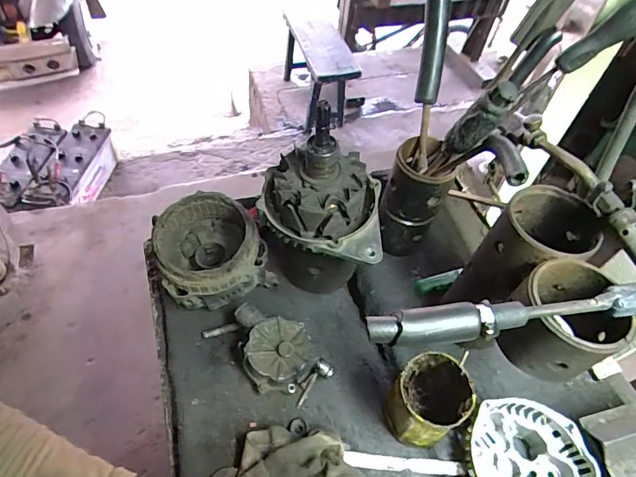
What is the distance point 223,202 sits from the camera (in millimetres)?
569

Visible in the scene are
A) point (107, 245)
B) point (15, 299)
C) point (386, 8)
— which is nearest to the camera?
point (15, 299)

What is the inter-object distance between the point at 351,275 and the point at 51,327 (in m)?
1.25

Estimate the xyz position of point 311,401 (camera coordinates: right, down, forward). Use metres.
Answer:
(-0.009, 0.206, 0.536)

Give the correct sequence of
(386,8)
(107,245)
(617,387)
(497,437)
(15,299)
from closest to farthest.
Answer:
(497,437)
(617,387)
(15,299)
(107,245)
(386,8)

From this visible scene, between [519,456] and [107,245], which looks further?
[107,245]

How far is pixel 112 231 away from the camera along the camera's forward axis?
1679 millimetres

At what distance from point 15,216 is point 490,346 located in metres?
1.89

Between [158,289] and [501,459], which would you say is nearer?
[501,459]

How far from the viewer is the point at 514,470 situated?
482mm

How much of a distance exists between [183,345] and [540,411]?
17.33 inches

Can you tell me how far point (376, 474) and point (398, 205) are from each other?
33.0cm

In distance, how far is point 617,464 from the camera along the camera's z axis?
0.44m

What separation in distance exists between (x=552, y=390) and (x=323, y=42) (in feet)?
6.61

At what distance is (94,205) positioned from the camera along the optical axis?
1.78 m

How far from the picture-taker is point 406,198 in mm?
563

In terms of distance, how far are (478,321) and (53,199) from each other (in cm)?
195.2

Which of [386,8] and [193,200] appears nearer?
[193,200]

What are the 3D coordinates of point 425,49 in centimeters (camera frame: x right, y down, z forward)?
(12.9, -22.9, 51.8)

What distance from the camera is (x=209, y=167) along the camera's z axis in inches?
91.52

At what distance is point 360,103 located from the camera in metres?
2.73

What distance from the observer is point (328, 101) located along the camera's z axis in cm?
240.9

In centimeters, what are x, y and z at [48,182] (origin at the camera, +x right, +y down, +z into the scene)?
(-117.1, -24.3, 182.1)
